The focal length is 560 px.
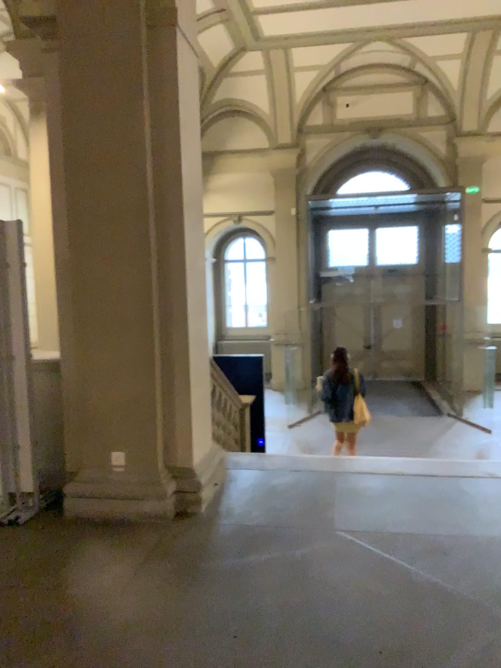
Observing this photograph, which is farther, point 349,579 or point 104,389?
point 104,389

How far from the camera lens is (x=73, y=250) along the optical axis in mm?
3652

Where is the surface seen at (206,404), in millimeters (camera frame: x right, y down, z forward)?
(-317, 505, 3900)

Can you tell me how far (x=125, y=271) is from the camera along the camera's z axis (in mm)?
3541

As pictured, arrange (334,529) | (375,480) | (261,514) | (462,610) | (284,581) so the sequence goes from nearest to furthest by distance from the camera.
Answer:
1. (462,610)
2. (284,581)
3. (334,529)
4. (261,514)
5. (375,480)

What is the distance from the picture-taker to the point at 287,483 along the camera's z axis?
4168 millimetres

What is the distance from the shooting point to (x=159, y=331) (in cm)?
359

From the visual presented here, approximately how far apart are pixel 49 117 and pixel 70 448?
2228 millimetres

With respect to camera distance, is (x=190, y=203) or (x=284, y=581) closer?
(x=284, y=581)

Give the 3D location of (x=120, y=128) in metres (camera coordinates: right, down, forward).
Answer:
(-0.81, -1.26, 3.46)

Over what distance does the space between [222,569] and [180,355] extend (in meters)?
1.36

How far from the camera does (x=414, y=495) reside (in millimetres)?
3873

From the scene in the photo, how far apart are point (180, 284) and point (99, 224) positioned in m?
0.63

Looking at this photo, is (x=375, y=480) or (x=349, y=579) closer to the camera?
(x=349, y=579)

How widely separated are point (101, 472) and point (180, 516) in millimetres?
592

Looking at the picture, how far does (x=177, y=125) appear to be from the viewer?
3576mm

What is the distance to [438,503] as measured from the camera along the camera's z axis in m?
3.73

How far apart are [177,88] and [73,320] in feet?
5.39

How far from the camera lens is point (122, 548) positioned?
3199mm

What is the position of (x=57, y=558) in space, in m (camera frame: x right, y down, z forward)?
(-1.07, 1.25, 3.09)

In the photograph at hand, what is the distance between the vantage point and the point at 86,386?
368cm

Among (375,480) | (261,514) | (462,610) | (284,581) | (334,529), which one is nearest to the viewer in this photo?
(462,610)

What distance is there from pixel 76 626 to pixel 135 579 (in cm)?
43
